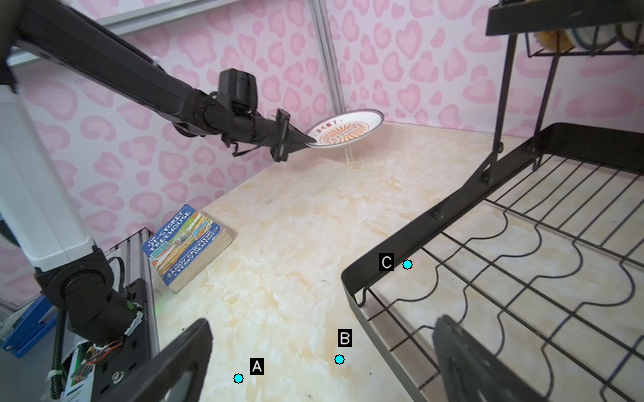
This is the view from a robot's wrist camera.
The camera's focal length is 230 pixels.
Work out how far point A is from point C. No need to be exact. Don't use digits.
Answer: twenty-five centimetres
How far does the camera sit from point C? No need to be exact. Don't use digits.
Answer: thirty-two centimetres
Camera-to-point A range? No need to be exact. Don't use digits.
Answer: twenty-seven centimetres
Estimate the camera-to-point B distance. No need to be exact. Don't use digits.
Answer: twenty-six centimetres
